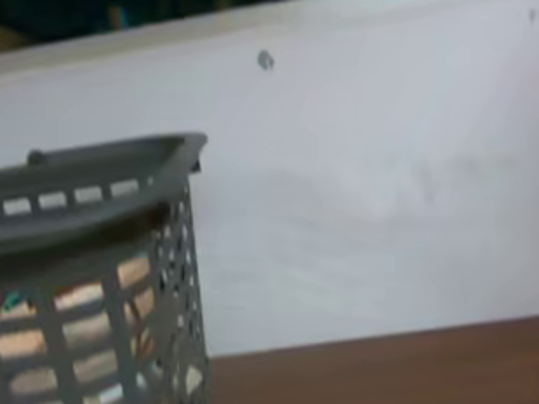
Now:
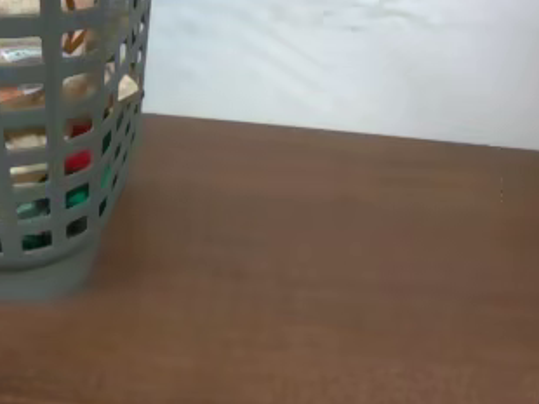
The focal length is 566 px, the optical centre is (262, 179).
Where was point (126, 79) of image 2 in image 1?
[190, 371]
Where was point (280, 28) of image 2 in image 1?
[314, 258]
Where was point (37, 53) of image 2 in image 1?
[119, 392]
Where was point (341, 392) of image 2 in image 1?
out of view
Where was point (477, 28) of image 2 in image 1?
[490, 217]
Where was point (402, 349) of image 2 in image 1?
out of view
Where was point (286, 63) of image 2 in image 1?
[326, 286]
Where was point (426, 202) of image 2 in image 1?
[492, 400]
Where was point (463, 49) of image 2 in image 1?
[483, 237]
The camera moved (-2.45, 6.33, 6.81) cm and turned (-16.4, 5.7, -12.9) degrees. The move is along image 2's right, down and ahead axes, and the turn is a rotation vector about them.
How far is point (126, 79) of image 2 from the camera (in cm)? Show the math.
In image 1: (190, 371)
Lens distortion: small
With the camera's turn undone = (190, 371) rotated by (16.4, -5.7, 12.9) degrees = (115, 179)
Disparity in y = 179 - 79 = 100 px
Pixels from centre = 179 - 179 = 0 px
Depth = (focal length × move down - pixels from centre × move ahead) / disparity = (566 × 6.33 - 0 × 6.81) / 100 = (3582.78 - 0) / 100 = 3582.78 / 100 = 35.8 cm
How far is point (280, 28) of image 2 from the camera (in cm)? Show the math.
In image 1: (314, 258)
Lens distortion: small
With the camera's turn undone = (314, 258) rotated by (16.4, -5.7, 12.9) degrees = (257, 99)
Disparity in y = 99 - 28 = 71 px
Pixels from centre = 99 - 179 = -80 px
Depth = (focal length × move down - pixels from centre × move ahead) / disparity = (566 × 6.33 - (-80) × 6.81) / 71 = (3582.78 - (-544.8)) / 71 = 4127.58 / 71 = 58.1 cm
